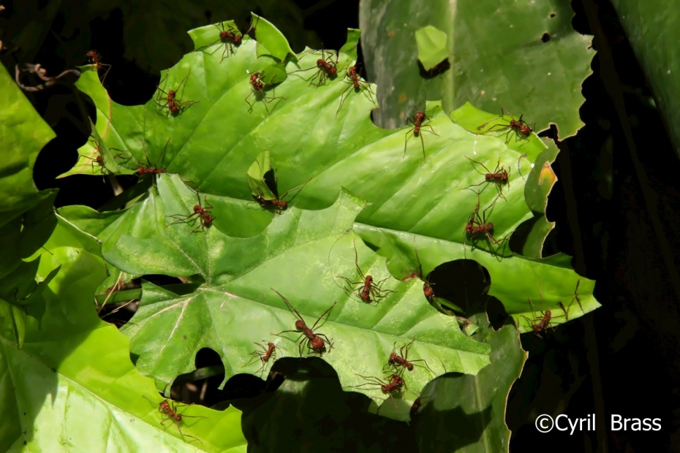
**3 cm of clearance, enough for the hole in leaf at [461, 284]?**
yes

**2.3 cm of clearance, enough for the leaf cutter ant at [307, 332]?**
yes

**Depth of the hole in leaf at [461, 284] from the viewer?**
In this image, the depth of the hole in leaf at [461, 284] is roughly 23.5 cm.

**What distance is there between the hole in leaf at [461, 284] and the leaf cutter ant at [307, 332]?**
The straight-line distance between the hole in leaf at [461, 284] and the leaf cutter ant at [307, 332] is 4.6 cm.

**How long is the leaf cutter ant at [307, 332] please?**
The true length of the leaf cutter ant at [307, 332], not its pixel size, is 1.8 cm.

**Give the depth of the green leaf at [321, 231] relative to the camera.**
Along the camera's viewing axis, the green leaf at [321, 231] is 21.4 cm out.

